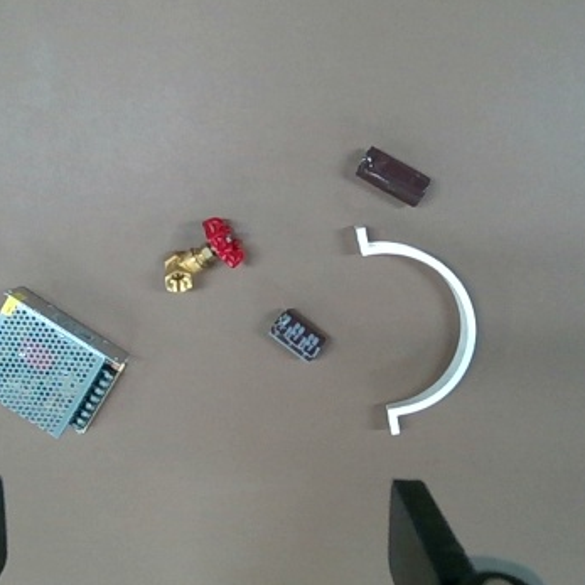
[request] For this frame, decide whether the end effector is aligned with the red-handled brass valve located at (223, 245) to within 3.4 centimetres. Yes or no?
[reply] No.
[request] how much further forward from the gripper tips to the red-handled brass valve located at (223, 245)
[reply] Approx. 42.4 centimetres.
